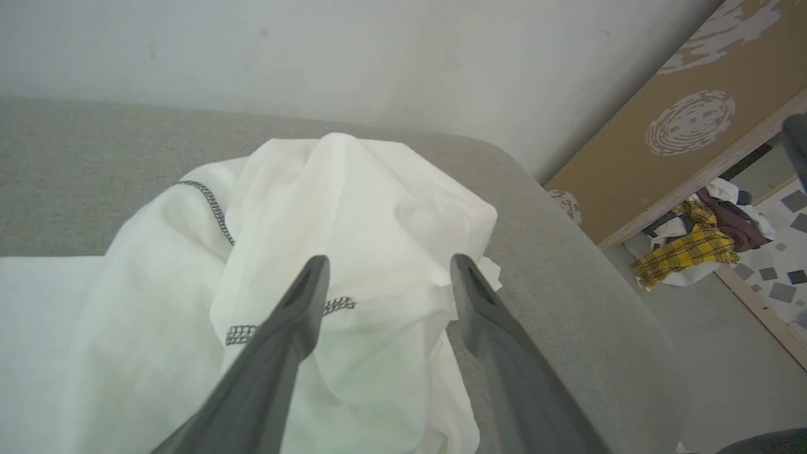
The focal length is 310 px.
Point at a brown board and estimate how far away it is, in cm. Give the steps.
Position in the image: (693, 127)
Endpoints: (654, 75), (729, 149)
Span in pixels = √((729 − 654)² + (149 − 75)²) = 105 px
True span ≈ 24.6 cm
Depth = focal length × true span ÷ span in pixels = 310 × 24.6 ÷ 105 = 72.6 cm
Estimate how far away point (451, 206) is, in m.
0.208
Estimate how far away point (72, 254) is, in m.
0.162
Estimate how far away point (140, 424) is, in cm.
13.2
